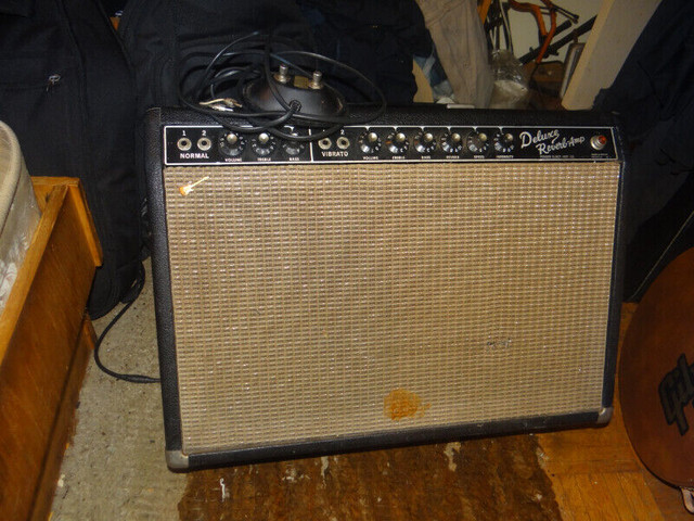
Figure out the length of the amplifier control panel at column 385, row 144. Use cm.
My estimate is 56.3 centimetres.
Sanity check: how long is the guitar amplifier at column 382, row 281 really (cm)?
It measures roughly 60.0 centimetres.
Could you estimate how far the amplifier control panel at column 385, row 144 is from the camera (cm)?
It's roughly 112.2 centimetres from the lens.
